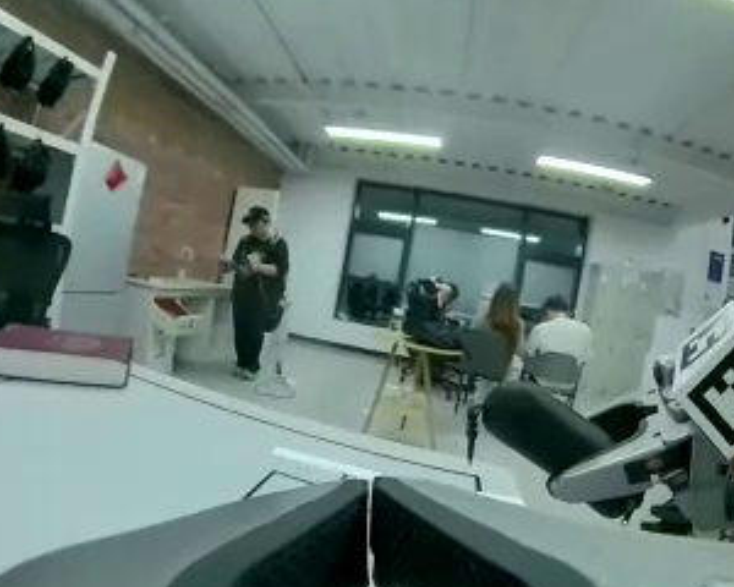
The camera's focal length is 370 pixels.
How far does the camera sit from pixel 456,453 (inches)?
About 91.0 in.
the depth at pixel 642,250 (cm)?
Its depth is about 421.1 cm.
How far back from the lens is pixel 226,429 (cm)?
45.1 cm or so.
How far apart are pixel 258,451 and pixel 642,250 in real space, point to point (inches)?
About 213.1 in apart.
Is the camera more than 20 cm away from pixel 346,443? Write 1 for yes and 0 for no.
1
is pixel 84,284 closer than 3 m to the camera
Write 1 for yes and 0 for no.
1
